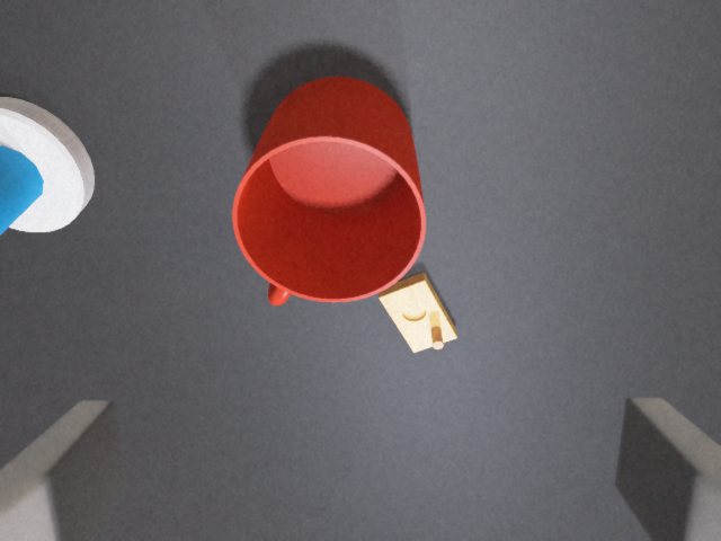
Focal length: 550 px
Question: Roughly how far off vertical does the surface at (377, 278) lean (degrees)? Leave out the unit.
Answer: 0

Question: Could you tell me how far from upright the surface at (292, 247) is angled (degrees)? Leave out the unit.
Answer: 1

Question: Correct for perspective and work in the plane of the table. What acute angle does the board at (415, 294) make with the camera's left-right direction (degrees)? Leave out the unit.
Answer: 62

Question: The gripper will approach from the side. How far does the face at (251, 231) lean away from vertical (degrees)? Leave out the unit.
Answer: 0

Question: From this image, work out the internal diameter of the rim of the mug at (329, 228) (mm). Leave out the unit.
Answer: 95

